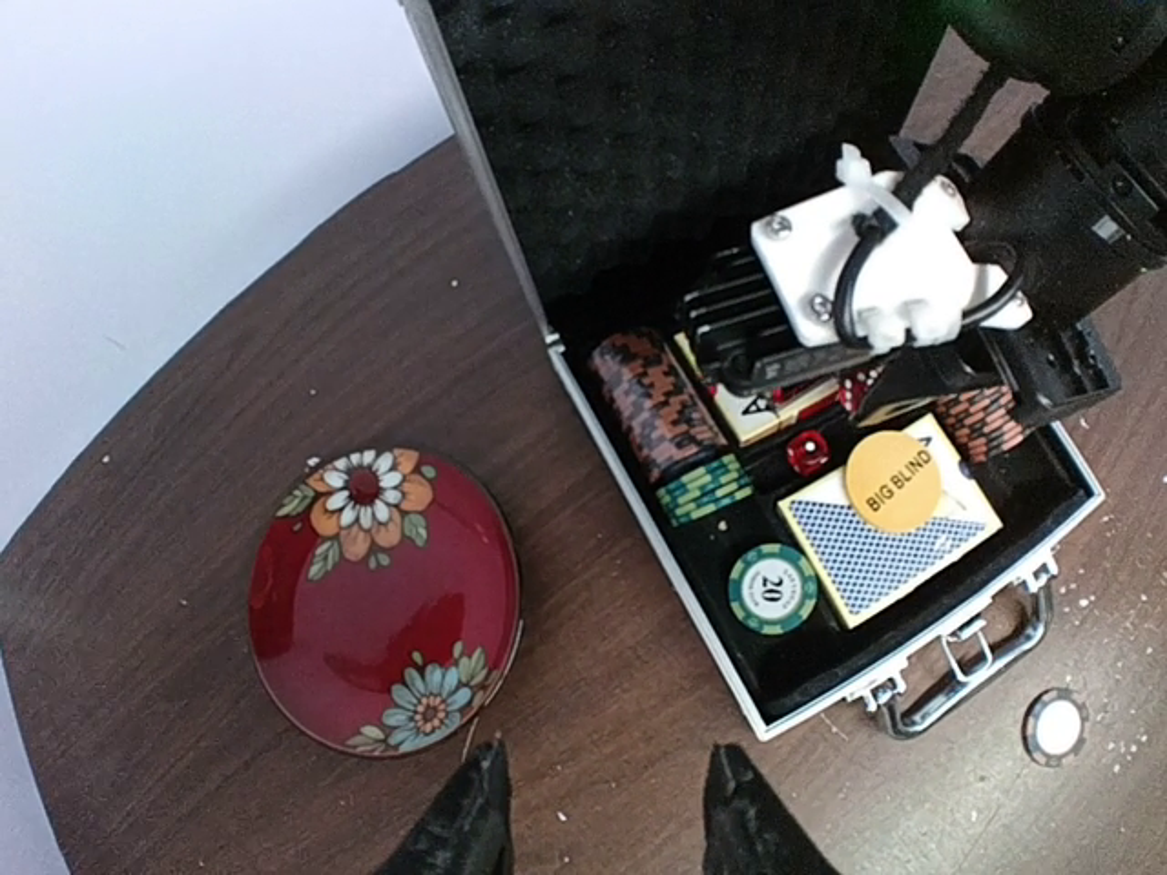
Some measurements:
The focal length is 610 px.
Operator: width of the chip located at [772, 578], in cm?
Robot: Around 3.9 cm
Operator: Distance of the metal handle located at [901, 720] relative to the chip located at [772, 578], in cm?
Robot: Around 9.0 cm
